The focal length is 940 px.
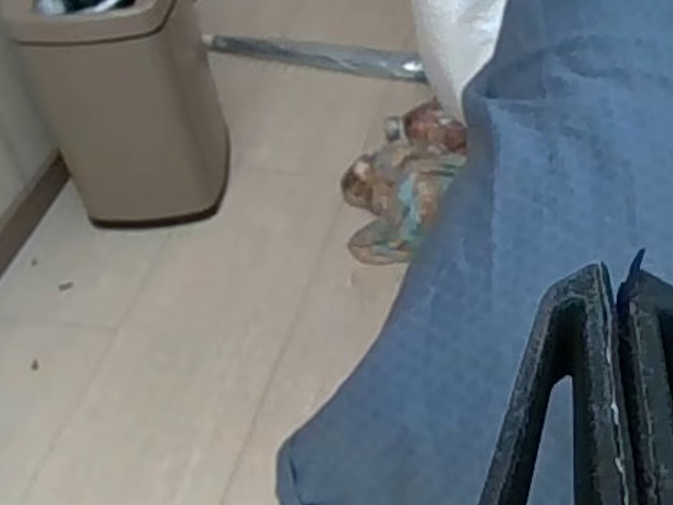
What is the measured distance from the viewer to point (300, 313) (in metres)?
1.10

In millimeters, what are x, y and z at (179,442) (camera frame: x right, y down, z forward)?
(-155, 194, 999)

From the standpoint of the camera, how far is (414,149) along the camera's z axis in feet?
4.20

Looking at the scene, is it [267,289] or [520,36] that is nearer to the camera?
[520,36]

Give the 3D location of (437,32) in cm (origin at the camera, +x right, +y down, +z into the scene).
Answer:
(11.6, -24.5, 108.3)

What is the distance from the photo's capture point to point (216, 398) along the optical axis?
3.384 feet

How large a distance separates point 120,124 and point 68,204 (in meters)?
0.19

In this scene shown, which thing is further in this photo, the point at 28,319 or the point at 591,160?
the point at 28,319

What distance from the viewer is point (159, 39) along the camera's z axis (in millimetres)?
1064

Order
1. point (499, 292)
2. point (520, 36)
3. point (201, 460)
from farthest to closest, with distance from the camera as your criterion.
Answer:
point (201, 460) > point (520, 36) > point (499, 292)

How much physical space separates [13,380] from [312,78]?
0.59m

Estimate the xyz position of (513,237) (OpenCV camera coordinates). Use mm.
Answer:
(71, -6, 373)

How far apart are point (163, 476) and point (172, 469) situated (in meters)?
0.01

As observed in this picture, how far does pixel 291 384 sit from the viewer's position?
3.386 feet

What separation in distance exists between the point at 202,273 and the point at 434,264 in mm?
800

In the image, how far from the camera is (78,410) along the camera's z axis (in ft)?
3.43

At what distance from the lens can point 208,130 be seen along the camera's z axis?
1199mm

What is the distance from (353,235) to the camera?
3.880 feet

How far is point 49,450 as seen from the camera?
101.5 centimetres

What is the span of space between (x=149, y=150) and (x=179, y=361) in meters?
0.25

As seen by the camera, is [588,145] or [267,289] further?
[267,289]

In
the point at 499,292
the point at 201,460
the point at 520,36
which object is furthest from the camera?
the point at 201,460

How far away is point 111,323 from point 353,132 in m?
0.42
